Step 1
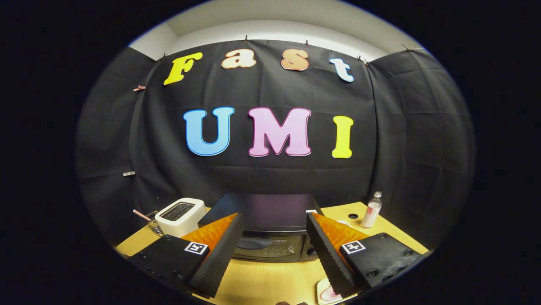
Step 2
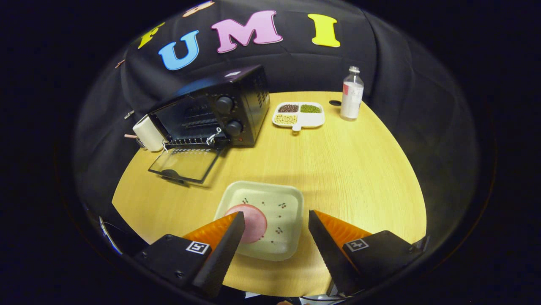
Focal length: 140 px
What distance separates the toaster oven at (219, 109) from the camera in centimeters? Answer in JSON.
{"result_cm": 24.5}
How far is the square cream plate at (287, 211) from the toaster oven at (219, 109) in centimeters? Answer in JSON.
{"result_cm": 25.3}
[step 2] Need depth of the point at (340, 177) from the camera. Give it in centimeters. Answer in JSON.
{"result_cm": 25.3}
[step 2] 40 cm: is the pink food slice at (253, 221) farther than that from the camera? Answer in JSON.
{"result": false}
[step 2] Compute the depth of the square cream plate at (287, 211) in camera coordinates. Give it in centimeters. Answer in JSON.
{"result_cm": 22.1}
